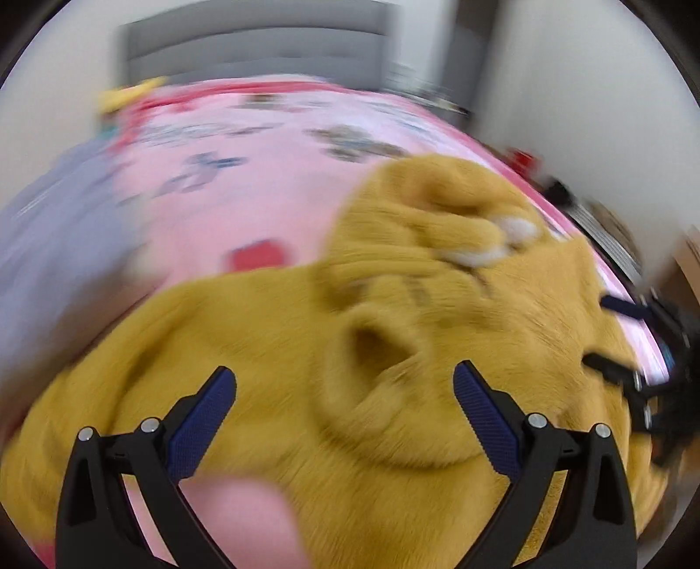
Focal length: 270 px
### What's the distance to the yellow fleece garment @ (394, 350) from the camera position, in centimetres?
19.2 centimetres

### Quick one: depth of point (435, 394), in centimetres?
18.1 centimetres

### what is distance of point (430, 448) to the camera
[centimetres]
15.8 centimetres

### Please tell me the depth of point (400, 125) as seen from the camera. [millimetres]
662 millimetres

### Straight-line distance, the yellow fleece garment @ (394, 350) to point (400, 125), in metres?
0.717 metres

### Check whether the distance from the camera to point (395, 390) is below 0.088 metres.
No

